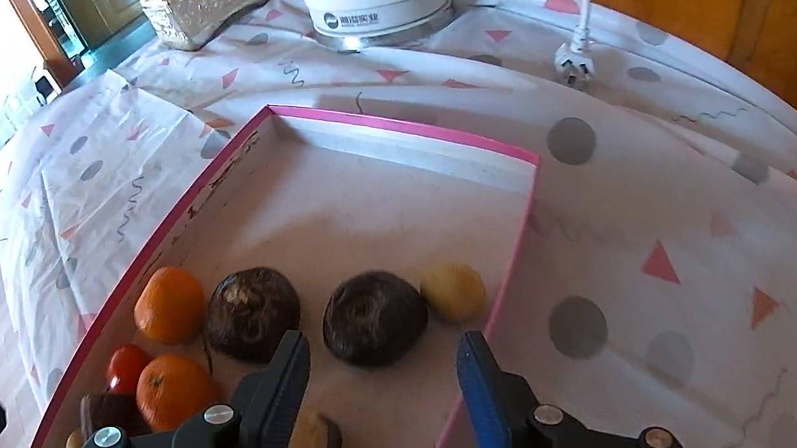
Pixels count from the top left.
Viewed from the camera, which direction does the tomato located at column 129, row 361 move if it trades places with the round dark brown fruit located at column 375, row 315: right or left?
Right.
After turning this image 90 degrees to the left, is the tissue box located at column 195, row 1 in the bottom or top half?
Bottom.
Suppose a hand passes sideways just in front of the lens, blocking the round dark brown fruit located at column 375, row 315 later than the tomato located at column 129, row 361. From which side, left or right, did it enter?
Left.
